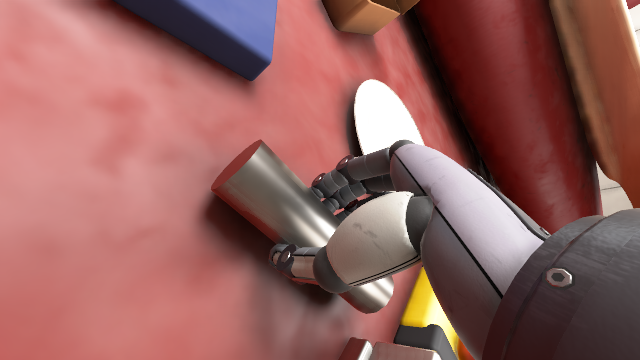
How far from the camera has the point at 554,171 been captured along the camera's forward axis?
521 mm

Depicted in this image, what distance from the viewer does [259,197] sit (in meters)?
0.120

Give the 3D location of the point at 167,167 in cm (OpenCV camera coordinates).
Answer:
(-7.9, -0.6, 13.0)

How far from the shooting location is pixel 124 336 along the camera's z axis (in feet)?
0.332

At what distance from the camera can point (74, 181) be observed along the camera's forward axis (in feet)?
0.339

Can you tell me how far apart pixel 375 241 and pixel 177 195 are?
105 millimetres

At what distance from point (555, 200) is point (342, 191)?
0.621 metres

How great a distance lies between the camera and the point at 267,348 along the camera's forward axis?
0.141m

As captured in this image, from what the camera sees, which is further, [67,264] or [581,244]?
[67,264]

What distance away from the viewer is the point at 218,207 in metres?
0.143

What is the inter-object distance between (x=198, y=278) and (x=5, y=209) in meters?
0.074

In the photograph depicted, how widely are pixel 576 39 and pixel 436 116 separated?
0.265 meters

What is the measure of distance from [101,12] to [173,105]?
5.4 centimetres

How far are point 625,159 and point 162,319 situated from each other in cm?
78.1

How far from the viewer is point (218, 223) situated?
0.462 ft

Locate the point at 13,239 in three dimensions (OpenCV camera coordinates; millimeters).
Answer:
(-107, 21, 88)

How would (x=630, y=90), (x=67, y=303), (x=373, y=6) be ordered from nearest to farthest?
(x=67, y=303) → (x=373, y=6) → (x=630, y=90)

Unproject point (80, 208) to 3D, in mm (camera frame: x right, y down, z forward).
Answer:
(-98, 12, 102)

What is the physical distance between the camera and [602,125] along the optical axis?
0.501m

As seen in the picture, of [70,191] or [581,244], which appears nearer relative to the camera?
[581,244]

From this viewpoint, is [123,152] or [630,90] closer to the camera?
[123,152]

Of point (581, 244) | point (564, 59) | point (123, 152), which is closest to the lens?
point (581, 244)

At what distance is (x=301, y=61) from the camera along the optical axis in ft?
0.788
